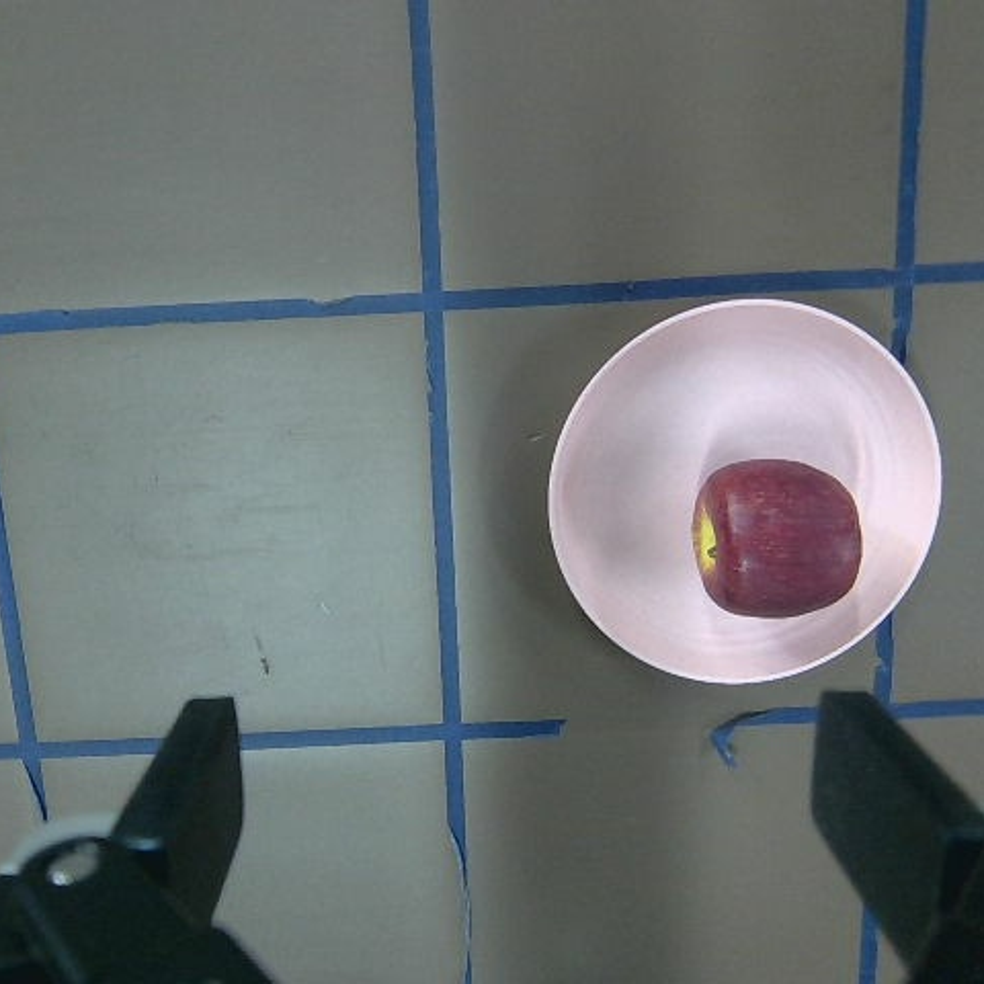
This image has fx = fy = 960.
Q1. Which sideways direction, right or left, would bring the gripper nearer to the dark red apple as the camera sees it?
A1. right

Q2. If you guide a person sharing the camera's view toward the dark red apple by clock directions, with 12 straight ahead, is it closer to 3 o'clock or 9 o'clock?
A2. 3 o'clock

